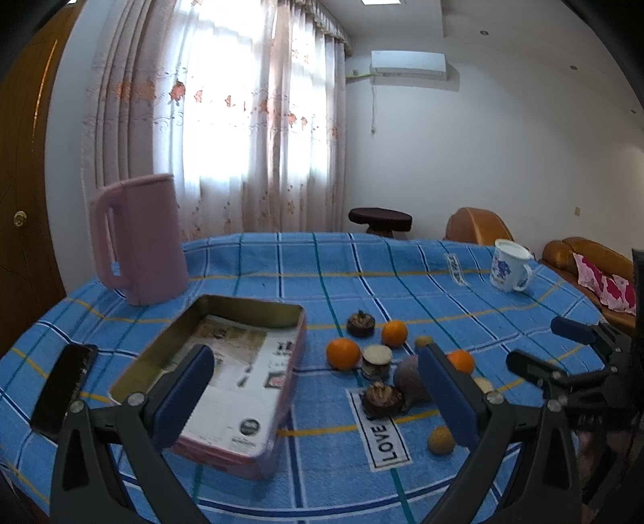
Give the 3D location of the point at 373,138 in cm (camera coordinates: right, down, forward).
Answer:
(63.2, -148.3, 231.4)

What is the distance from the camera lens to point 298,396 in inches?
8.83

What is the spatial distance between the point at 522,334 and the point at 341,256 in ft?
1.25

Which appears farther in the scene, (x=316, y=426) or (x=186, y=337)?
(x=186, y=337)

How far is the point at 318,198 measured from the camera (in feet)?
7.15

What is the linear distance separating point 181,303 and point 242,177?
1.17 m

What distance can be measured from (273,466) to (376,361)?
14.3 centimetres

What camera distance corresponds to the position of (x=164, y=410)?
6.1 centimetres

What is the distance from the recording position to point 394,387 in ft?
0.70

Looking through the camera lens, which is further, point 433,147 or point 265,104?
point 433,147

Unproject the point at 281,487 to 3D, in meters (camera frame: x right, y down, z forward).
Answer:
(-0.025, 0.161, 0.135)

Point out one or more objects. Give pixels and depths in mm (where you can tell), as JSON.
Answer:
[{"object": "blue checked tablecloth", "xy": [322, 274], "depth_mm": 476}, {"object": "pink cushion", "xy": [604, 282]}, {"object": "dark stool", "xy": [380, 220], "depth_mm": 2074}, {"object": "pink jug", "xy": [141, 242], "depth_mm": 321}, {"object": "dark phone", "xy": [65, 387]}, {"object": "open pink tin box", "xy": [250, 308], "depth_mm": 310}]

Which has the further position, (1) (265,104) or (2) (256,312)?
(1) (265,104)

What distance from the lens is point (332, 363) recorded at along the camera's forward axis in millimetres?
255

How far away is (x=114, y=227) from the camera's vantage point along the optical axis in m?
0.29

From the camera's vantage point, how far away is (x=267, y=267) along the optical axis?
0.47 m

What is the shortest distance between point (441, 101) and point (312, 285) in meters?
2.64

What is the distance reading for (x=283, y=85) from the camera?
50.98 inches
